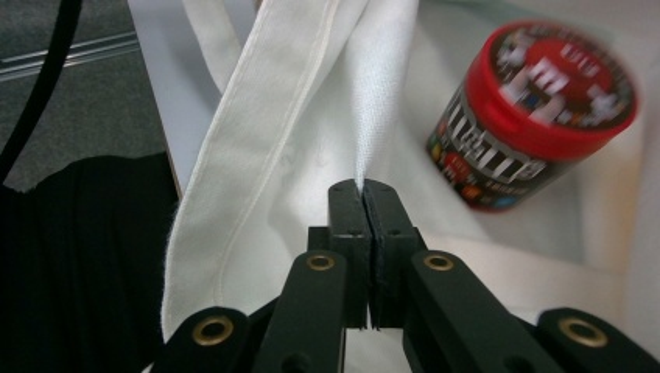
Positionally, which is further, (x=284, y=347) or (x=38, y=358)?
(x=38, y=358)

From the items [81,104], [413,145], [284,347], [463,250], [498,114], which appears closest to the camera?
[284,347]

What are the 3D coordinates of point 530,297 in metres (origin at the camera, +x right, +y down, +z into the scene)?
(0.090, 0.050, 0.150)

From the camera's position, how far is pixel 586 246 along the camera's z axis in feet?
0.586

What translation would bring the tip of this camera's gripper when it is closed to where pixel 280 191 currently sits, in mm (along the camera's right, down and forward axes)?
(-32, -4, 52)

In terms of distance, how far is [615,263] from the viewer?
6.66 inches

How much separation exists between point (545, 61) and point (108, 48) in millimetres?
1285

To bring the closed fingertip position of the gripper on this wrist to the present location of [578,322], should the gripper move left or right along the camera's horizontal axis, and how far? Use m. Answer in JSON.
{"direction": "right", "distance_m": 0.034}

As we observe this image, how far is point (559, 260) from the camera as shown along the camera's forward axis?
16.4 cm

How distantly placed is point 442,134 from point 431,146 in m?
0.015

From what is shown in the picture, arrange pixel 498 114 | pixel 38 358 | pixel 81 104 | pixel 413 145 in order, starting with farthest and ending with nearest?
pixel 81 104 → pixel 38 358 → pixel 413 145 → pixel 498 114

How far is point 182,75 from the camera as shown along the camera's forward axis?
0.217m

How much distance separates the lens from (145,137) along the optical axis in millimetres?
944

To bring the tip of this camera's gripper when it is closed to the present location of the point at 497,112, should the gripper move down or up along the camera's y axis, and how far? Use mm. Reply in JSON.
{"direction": "up", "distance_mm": 36}

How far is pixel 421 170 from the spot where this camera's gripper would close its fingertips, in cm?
8.5

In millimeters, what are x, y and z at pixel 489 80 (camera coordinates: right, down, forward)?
(64, -42, 134)

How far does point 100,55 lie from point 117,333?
3.688ft

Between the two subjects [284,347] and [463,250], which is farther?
[463,250]

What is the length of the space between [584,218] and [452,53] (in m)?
0.134

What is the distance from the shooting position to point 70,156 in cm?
89.2

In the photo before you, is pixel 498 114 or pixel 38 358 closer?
pixel 498 114

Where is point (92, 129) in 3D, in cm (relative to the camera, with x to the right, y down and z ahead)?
(-66.0, -15.7, 93.5)

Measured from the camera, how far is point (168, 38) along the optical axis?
23.1cm

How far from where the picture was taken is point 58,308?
23.0cm

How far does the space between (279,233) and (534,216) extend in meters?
0.140

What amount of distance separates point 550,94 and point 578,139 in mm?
20

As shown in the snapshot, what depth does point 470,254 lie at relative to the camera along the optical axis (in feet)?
0.524
